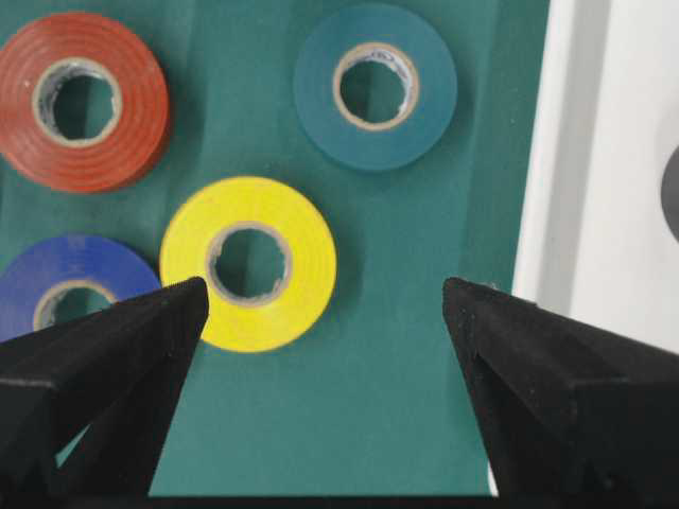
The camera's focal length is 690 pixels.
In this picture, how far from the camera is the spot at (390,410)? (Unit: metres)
Depth: 0.32 m.
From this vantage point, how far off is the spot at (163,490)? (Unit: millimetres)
Maybe 310 mm.
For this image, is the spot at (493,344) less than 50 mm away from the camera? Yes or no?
no
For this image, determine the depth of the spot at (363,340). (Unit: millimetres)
Close to 313 mm.
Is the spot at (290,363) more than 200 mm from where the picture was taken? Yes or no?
yes
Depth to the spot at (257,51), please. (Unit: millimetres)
Depth: 300 mm.
